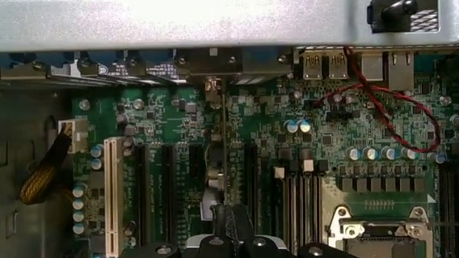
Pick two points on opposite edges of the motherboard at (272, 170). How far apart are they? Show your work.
True size ≈ 28.1 cm
Edges: (73, 170), (452, 170)
Apparent size = 452 − 73 = 379 px
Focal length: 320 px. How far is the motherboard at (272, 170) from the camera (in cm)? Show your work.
Depth = focal length × true size ÷ apparent size = 320 × 28.1 ÷ 379 = 23.7 cm
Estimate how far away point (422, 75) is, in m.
0.233
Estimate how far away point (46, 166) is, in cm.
17.9
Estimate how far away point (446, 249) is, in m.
0.232
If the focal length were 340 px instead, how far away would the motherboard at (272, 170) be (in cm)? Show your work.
Depth = focal length × true size ÷ apparent size = 340 × 28.1 ÷ 379 = 25.2 cm
